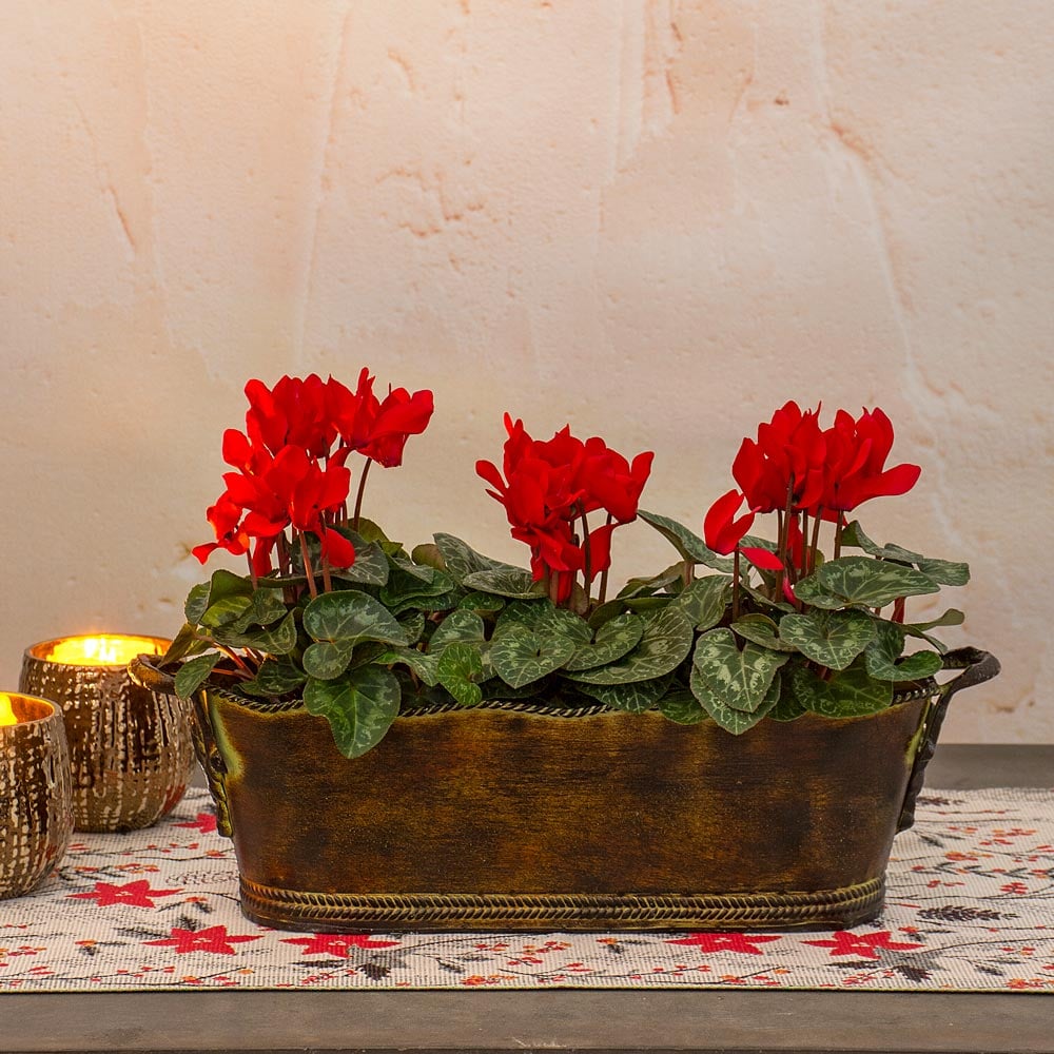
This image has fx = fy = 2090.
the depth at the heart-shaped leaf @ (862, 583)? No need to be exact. Depth: 893mm.
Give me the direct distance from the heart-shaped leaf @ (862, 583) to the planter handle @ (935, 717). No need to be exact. 76mm
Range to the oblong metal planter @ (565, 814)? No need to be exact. 893mm, roughly.
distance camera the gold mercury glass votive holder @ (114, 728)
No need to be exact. The camera is 1017mm from the gold mercury glass votive holder @ (114, 728).
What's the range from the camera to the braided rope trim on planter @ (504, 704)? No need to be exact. Around 885mm.
